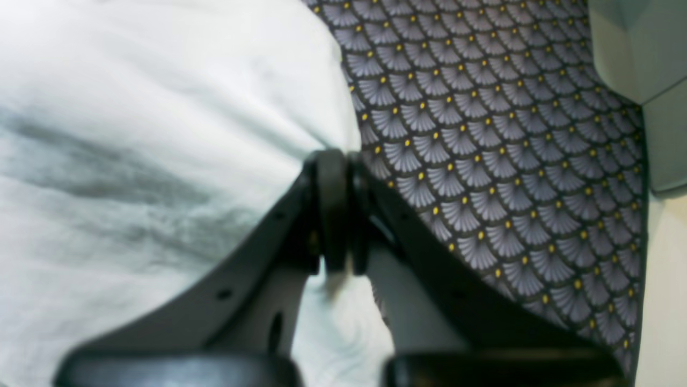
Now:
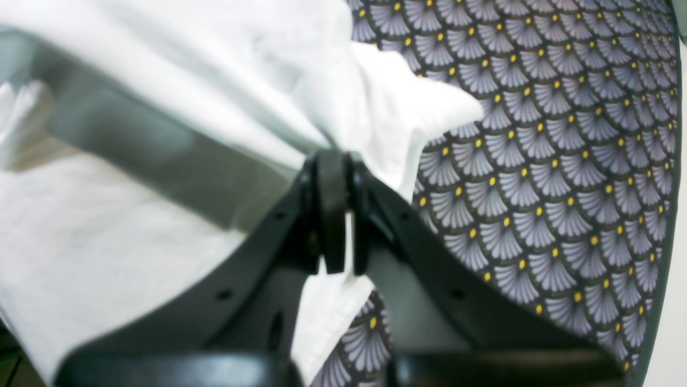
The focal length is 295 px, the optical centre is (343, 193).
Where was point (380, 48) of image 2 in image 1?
hidden
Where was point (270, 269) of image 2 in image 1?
on the gripper
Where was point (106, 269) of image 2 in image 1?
out of view
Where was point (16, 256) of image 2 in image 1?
out of view
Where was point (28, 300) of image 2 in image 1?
out of view
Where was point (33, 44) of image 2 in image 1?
out of view
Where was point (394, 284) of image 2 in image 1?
on the gripper
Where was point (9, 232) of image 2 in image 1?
out of view
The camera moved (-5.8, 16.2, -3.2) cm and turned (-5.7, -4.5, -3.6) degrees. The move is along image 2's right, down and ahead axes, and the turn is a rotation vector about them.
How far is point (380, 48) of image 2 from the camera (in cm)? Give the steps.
In image 1: hidden, so can't triangulate
Depth ≈ 20.7 cm
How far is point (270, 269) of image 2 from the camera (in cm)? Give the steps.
In image 1: it moves with the camera, so can't triangulate
Depth ≈ 6.6 cm
